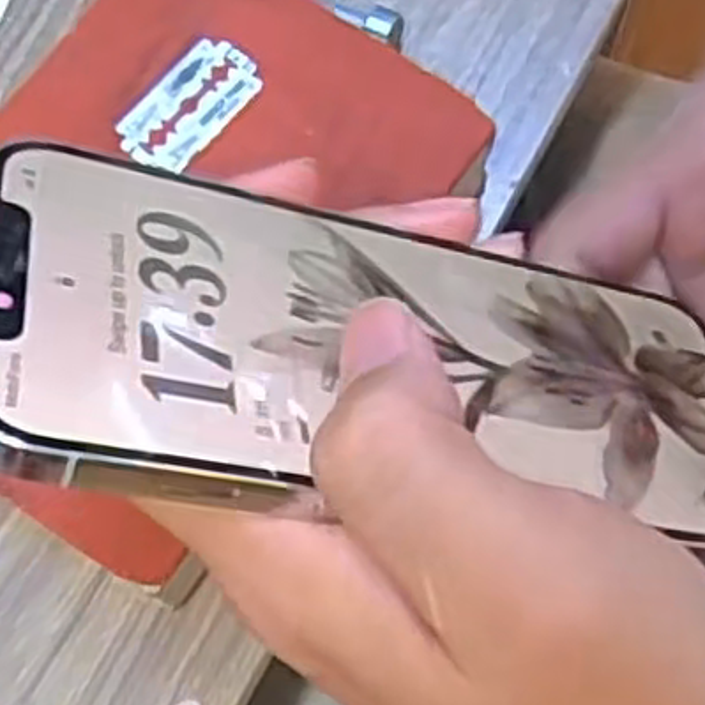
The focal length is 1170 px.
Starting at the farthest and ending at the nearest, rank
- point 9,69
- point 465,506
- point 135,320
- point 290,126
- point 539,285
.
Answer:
point 9,69, point 290,126, point 539,285, point 135,320, point 465,506

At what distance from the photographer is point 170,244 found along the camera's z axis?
21.5 centimetres

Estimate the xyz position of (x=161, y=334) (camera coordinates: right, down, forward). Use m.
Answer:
(-0.031, -0.003, 0.196)

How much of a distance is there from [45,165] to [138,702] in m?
0.164

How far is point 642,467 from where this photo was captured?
8.66 inches

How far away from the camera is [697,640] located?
7.27 inches

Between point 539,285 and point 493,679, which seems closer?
point 493,679

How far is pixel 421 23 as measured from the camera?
1.253 ft

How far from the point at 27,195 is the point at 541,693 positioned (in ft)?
0.400

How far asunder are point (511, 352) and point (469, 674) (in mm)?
77

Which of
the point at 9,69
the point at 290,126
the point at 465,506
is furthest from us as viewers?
the point at 9,69

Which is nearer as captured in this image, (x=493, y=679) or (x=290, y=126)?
(x=493, y=679)

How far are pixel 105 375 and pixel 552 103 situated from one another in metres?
0.232

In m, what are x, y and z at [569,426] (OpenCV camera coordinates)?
(0.041, 0.014, 0.221)

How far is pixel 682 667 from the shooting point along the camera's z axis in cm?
18.0

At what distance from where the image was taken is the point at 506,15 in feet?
1.261

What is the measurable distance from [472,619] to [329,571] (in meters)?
0.026

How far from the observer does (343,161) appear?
332 mm

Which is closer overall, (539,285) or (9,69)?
(539,285)

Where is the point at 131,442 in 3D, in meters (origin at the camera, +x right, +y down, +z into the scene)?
(-0.033, 0.014, 0.178)

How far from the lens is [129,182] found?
0.736 feet

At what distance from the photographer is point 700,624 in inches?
7.36

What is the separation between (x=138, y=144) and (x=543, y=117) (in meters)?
0.128
